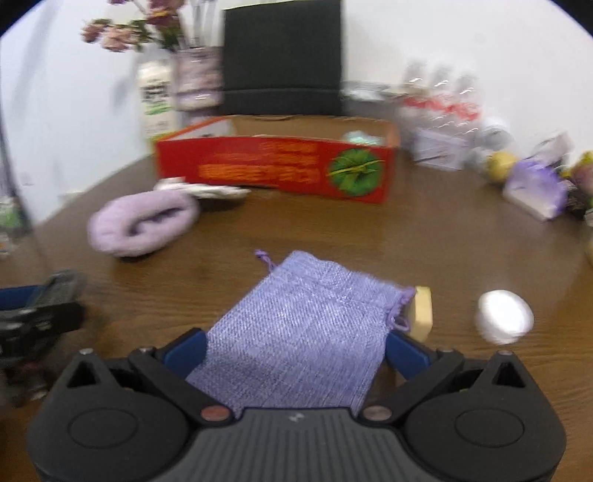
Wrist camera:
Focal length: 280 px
Prompt: Point [355, 240] or point [352, 205], farther from camera? Answer in a sentence.
Response: Out of point [355, 240] and point [352, 205], the one further from the camera is point [352, 205].

Prompt: Point [474, 299] vs point [358, 384]: how much deeper into the scene is the first? Answer in a sentence.
Response: Depth-wise, point [474, 299] exceeds point [358, 384] by 55 mm.

Prompt: What is the depth value of point [474, 206]? Answer in a sentence.
Response: In camera coordinates, point [474, 206] has a depth of 318 mm.

Prompt: Tell me the distance from the camera to point [217, 72]. Answer in a sentence.
Response: From the viewpoint of this photo, point [217, 72] is 458 mm away.

Prompt: i need the depth for point [234, 200]
Answer in a sentence.
Response: Measured from the camera, point [234, 200] is 311 mm away.

Prompt: I want to know how far point [355, 240] is from point [474, 206]. Answer in a sentence.
Response: The segment joining point [355, 240] and point [474, 206] has a length of 215 mm.

